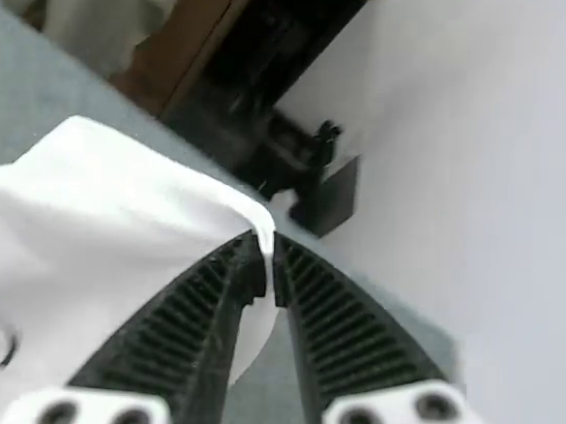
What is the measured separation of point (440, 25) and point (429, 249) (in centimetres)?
70.5

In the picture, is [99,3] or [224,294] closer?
[224,294]

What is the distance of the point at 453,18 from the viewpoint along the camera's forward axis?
1258mm

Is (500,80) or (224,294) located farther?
(500,80)

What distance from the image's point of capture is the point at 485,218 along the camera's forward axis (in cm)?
85.7

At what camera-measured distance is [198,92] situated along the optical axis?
1.603 m

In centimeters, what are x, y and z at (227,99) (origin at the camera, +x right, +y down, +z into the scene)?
(-20.1, -40.4, 167.5)

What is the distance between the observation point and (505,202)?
0.833m

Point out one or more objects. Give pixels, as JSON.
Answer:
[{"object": "white shirt", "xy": [109, 191]}]

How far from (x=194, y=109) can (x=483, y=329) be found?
113.4 cm

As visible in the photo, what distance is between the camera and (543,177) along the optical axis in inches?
30.97

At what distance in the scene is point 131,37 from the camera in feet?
2.391

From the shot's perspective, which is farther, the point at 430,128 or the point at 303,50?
the point at 303,50

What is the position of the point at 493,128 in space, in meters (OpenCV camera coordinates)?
(0.422, -0.168, 0.947)

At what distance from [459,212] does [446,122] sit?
0.269 meters

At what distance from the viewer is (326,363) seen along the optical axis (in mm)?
90

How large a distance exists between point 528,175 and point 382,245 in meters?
0.362

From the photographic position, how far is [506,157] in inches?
34.68
